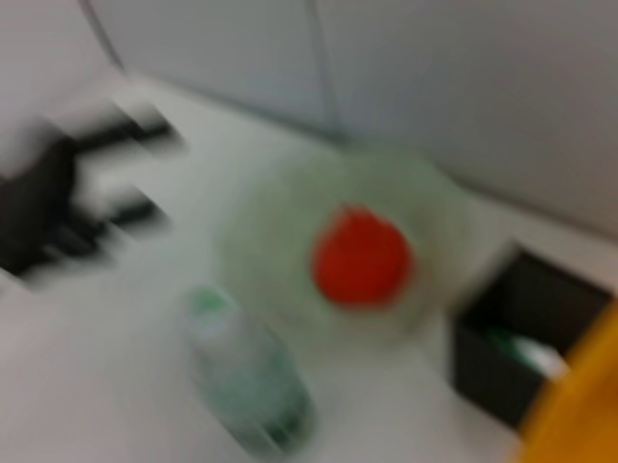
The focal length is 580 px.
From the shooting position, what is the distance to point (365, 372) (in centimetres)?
45.7

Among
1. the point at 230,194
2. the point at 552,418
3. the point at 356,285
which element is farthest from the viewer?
the point at 230,194

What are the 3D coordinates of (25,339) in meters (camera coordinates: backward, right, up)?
(-0.557, -0.273, -0.100)

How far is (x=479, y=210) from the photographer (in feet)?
1.79

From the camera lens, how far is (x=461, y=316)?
1.188 feet

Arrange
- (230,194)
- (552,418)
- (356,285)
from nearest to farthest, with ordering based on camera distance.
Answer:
(552,418), (356,285), (230,194)

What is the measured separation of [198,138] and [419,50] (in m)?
0.33

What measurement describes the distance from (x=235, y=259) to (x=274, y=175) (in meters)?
0.10

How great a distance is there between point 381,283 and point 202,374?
17.9 centimetres

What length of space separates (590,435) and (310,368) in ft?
0.67

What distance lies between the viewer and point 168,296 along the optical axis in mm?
555

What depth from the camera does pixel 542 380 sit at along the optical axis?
0.33 m

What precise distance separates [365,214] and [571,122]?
167 mm

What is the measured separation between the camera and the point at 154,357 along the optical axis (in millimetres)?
511

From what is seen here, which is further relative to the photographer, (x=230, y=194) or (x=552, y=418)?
(x=230, y=194)

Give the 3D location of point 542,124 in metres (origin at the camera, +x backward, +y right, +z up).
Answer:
(-0.459, 0.176, 0.084)

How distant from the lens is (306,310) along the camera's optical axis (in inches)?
19.86

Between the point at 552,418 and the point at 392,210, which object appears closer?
the point at 552,418

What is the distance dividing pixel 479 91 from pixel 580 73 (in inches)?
3.29

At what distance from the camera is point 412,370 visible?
450 millimetres

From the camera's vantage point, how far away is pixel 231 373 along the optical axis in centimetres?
32.6

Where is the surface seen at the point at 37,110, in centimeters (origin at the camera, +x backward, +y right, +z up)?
(-81.9, -38.6, 17.0)

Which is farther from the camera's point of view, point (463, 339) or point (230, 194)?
point (230, 194)
